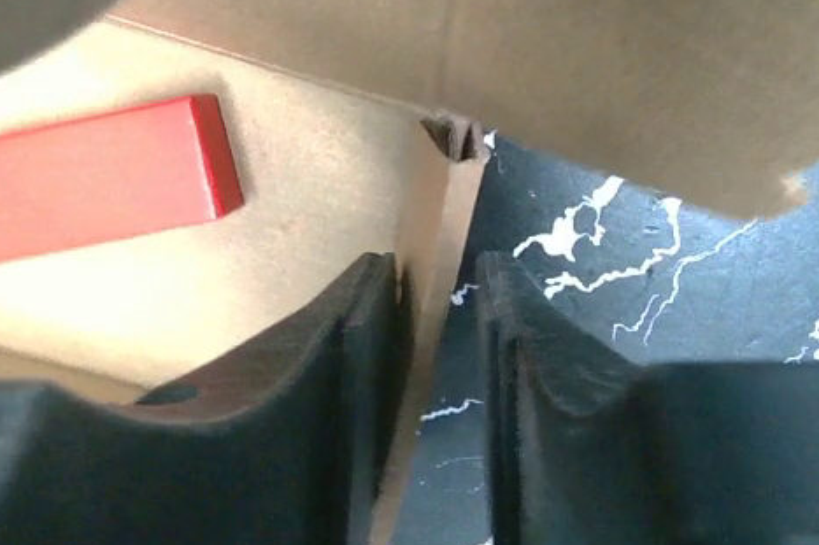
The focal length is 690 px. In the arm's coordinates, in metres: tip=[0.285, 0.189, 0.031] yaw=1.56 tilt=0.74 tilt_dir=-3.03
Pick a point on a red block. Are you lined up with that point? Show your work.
Red block: pixel (144, 169)
Spot straight below the gripper: (433, 261)
Gap right in the image: about -0.063 m
Gap up in the image: about 0.019 m
Image right, in the arm's axes = (cos(yaw), sin(yaw)) = (cos(1.56), sin(1.56)) = (0.011, 1.000)
Image up, in the arm's axes = (-sin(yaw), cos(yaw)) = (-1.000, 0.011)
Move = gap right * image right + gap up * image up = -0.063 * (0.011, 1.000) + 0.019 * (-1.000, 0.011) = (-0.020, -0.063) m
Target = tip + move = (0.285, 0.189) + (-0.020, -0.063) = (0.265, 0.126) m
Distance to move = sqrt((-0.020)^2 + (-0.063)^2) = 0.066 m
Lined up (within 0.02 m)? 0.066 >= 0.02, so no
